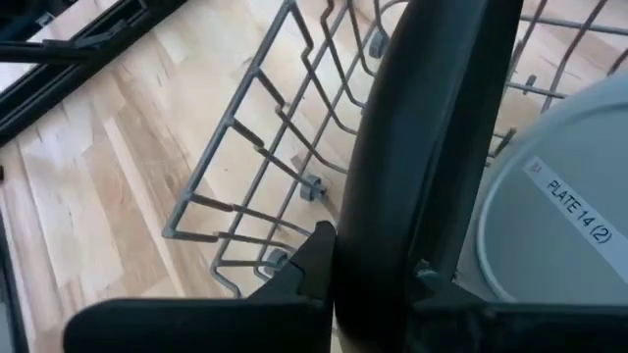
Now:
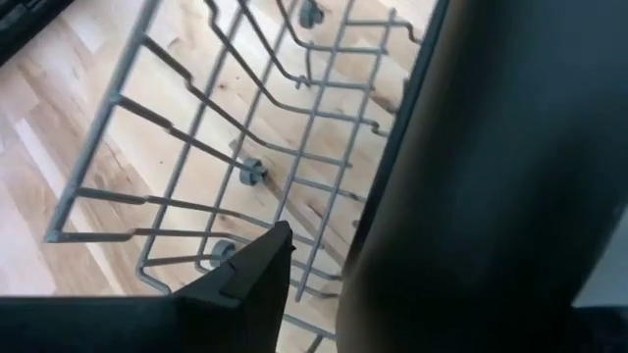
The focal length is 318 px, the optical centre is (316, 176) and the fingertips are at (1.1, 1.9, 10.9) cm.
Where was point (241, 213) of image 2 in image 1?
[298, 225]
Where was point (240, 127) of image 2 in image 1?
[309, 147]
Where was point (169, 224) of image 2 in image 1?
[240, 230]
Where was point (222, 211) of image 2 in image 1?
[282, 222]
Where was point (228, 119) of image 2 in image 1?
[301, 139]
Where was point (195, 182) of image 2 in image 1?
[263, 193]
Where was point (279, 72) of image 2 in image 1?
[347, 98]
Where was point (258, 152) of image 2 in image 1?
[318, 170]
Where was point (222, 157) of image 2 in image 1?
[291, 173]
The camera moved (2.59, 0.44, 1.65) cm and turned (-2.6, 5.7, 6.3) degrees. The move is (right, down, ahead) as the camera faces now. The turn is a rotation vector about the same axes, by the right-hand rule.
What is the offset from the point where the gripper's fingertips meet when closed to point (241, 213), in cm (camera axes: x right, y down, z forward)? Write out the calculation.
Match in image 1: (298, 225)
Lens distortion: small
With the camera's turn undone = (298, 225) rotated by (2.6, -5.7, -6.3) degrees = (271, 214)
Shift in x = 271 − 241 = 30 px
Pixels from centre = 271 − 316 = -45 px
Depth = (focal length × move right − pixels from centre × move ahead) / shift = (318 × 2.59 − (-45) × 1.65) / 30 = (823.62 − (-74.25)) / 30 = 897.87 / 30 = 29.9 cm
Right of the camera = (x − centre x) × depth / focal length = (241 − 316) × 29.9 / 318 = -7.1 cm
Down from the camera = (y − centre y) × depth / focal length = (213 − 176) × 29.9 / 318 = 3.5 cm
From the fingertips = (right, down, depth) − fingertips = (-7.1, 3.5, 29.9) − (1.1, 1.9, 10.9) = (-8.2, 1.6, 19.0) cm
Would the fingertips close on that exact spot? no
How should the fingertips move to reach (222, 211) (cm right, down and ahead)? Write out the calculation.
Match in image 1: (282, 222)
Lens distortion: small
With the camera's turn undone = (282, 222) rotated by (2.6, -5.7, -6.3) degrees = (254, 213)
Shift in x = 254 − 222 = 32 px
Pixels from centre = 254 − 316 = -62 px
Depth = (focal length × move right − pixels from centre × move ahead) / shift = (318 × 2.59 − (-62) × 1.65) / 32 = (823.62 − (-102.3)) / 32 = 925.92 / 32 = 28.9 cm
Right of the camera = (x − centre x) × depth / focal length = (222 − 316) × 28.9 / 318 = -8.5 cm
Down from the camera = (y − centre y) × depth / focal length = (211 − 176) × 28.9 / 318 = 3.2 cm
From the fingertips = (right, down, depth) − fingertips = (-8.5, 3.2, 28.9) − (1.1, 1.9, 10.9) = (-9.6, 1.3, 18.0) cm
Would the fingertips close on that exact spot? no
